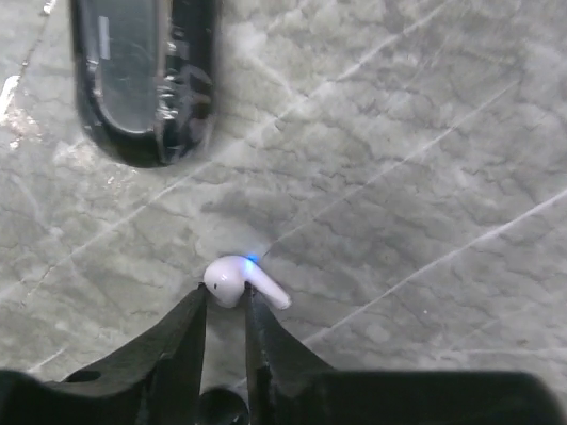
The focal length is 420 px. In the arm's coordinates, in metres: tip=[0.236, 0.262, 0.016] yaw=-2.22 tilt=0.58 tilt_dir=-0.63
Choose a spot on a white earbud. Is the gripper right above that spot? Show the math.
White earbud: pixel (225, 277)
Spot straight below the gripper: (224, 299)
Error right in the image ≈ 0.001 m
Error up in the image ≈ 0.008 m
Image right, in the arm's axes = (cos(yaw), sin(yaw)) = (cos(-2.22), sin(-2.22)) = (-0.605, -0.797)
Image up, in the arm's axes = (-sin(yaw), cos(yaw)) = (0.797, -0.605)
Move = error right × image right + error up × image up = 0.001 × (-0.605, -0.797) + 0.008 × (0.797, -0.605) = (0.006, -0.006) m
Goal = tip + move = (0.236, 0.262) + (0.006, -0.006) = (0.242, 0.256) m
Length of the move = √(0.006² + (-0.006)²) = 0.008 m
Lined up (within 0.02 m)? 0.008 < 0.02, so yes
